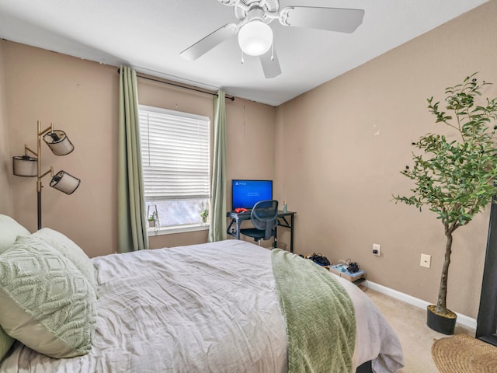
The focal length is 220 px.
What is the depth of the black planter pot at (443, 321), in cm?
173.8
